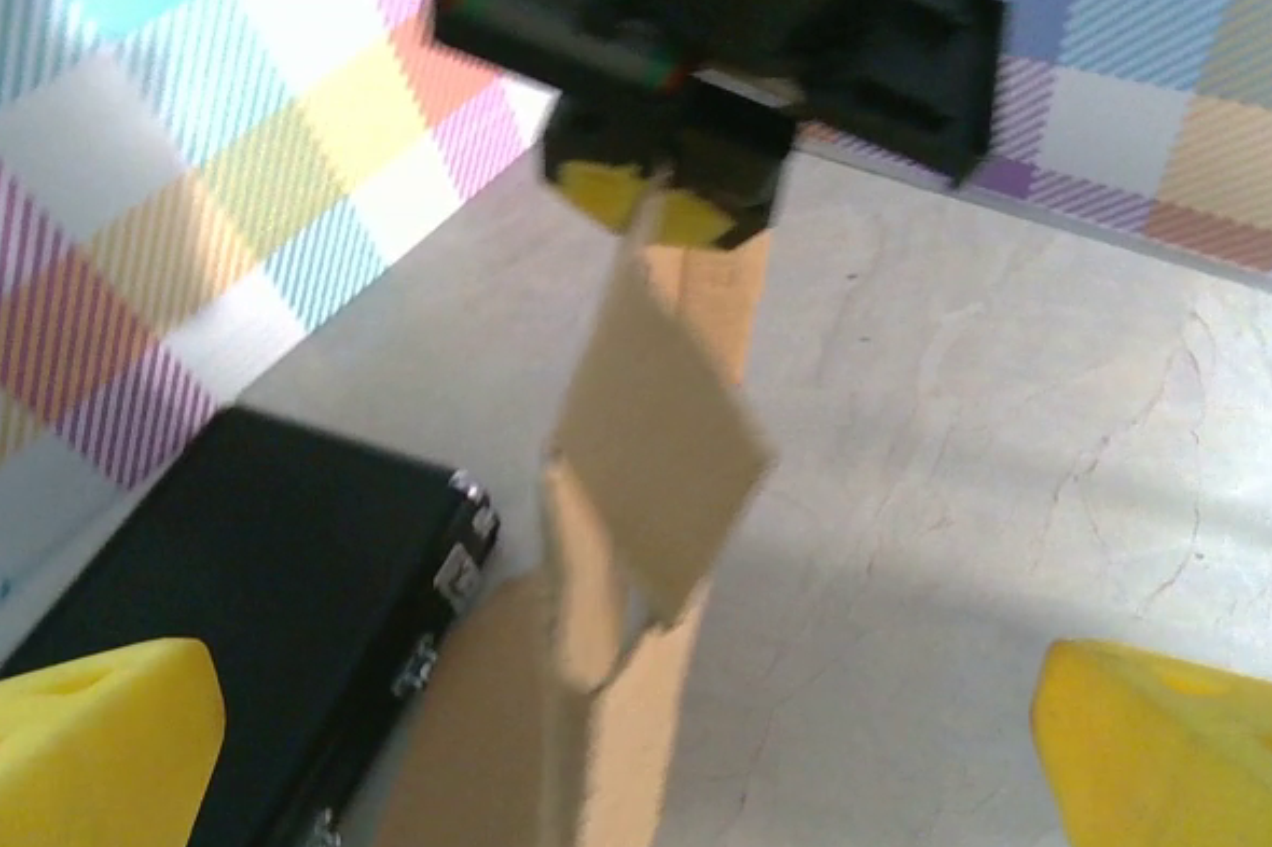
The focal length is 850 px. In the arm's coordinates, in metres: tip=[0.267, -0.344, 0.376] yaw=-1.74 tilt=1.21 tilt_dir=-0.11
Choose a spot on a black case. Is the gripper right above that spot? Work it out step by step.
Black case: at (318, 554)
Going straight down, the gripper lands: below the picture
Offset right in the picture: about -0.216 m
Offset up in the picture: about 0.206 m
Picture right, in the arm's axes = (cos(yaw), sin(yaw)) = (cos(-1.74), sin(-1.74)) = (-0.168, -0.986)
Picture up, in the arm's axes = (-sin(yaw), cos(yaw)) = (0.986, -0.168)
Move = offset right * picture right + offset up * picture up = -0.216 * (-0.168, -0.986) + 0.206 * (0.986, -0.168) = (0.239, 0.178) m
New position = tip + move = (0.267, -0.344) + (0.239, 0.178) = (0.506, -0.166) m
Distance to move = sqrt(0.239^2 + 0.178^2) = 0.298 m
Lined up (within 0.02 m)? 0.298 >= 0.02, so no
